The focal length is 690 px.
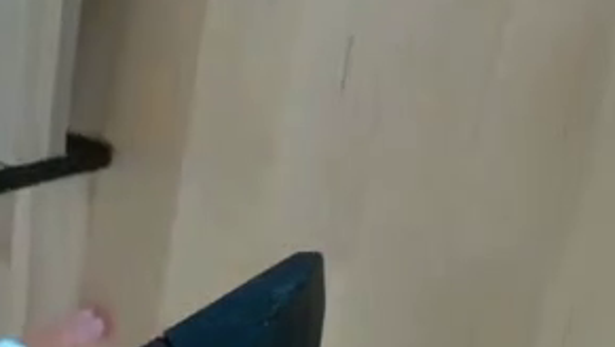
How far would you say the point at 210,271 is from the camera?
0.361 meters

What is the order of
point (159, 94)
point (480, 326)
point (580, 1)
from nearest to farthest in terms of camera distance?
1. point (580, 1)
2. point (480, 326)
3. point (159, 94)

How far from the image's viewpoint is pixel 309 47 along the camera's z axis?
320mm

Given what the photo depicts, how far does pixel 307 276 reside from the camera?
3.98 inches

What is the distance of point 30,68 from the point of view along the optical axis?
323 mm

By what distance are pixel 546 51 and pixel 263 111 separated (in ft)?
0.443

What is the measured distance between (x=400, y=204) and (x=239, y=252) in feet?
0.289

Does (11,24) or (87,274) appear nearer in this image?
(11,24)

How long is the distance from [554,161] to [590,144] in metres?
0.017

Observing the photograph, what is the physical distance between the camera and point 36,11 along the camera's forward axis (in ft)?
1.038

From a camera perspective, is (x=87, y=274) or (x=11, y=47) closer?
(x=11, y=47)

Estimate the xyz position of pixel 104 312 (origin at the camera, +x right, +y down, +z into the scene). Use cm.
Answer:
(-10.7, 7.4, 39.0)

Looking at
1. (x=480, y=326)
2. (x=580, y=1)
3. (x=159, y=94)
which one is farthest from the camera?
(x=159, y=94)

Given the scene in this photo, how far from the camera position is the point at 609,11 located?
26.7cm

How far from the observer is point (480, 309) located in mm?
309

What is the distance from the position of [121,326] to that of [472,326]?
19.0 centimetres

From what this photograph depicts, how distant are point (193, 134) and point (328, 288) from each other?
10.1cm

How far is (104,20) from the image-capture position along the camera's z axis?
35.8cm

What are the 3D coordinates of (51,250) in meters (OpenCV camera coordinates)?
(-0.135, 0.042, 0.395)

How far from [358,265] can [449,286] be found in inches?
1.77

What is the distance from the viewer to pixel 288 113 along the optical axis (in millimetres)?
330

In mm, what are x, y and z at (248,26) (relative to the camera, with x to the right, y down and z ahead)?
(-26, -69, 330)
